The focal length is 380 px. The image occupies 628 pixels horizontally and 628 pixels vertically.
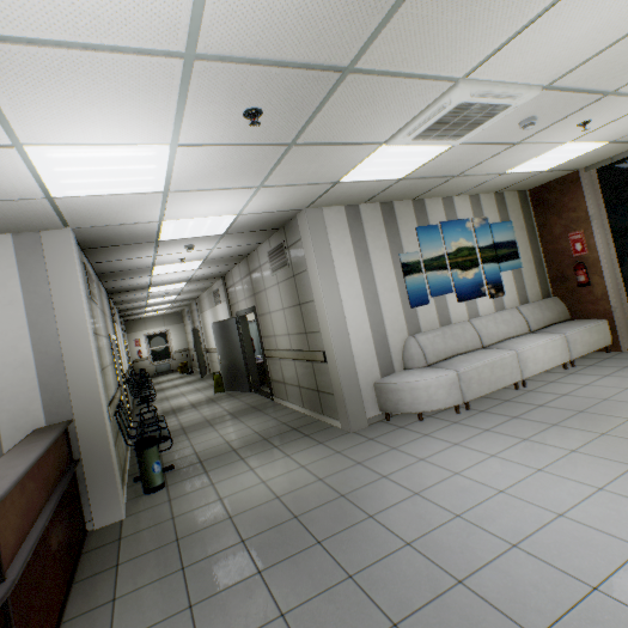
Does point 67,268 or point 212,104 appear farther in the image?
point 67,268

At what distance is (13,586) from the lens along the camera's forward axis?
1.99 meters

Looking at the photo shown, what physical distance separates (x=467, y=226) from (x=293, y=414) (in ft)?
15.3

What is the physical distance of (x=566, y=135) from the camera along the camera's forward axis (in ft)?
15.4

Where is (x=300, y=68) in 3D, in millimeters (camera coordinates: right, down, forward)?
(-83, -1523, 2296)

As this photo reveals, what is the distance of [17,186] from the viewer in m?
3.02

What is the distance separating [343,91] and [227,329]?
8614 mm

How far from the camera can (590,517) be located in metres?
2.78

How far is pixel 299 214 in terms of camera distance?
5675 mm

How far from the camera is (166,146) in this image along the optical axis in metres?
2.90

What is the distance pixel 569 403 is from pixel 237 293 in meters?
7.42

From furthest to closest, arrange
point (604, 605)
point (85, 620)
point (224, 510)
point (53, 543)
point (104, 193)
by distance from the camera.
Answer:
point (224, 510) → point (104, 193) → point (53, 543) → point (85, 620) → point (604, 605)

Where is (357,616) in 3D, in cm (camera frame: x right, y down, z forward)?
(25, 177, 235)

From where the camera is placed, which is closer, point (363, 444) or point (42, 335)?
point (42, 335)

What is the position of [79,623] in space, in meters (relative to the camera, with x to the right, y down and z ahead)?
(-1.65, 2.17, 2.78)

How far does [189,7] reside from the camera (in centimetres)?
168

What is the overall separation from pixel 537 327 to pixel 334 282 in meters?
4.05

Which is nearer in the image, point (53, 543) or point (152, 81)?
point (152, 81)

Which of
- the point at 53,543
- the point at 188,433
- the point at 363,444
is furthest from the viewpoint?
the point at 188,433

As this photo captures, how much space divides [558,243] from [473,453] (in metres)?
5.26

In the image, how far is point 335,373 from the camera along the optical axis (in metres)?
5.63

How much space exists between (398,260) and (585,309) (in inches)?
153

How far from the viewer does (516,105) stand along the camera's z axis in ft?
11.0
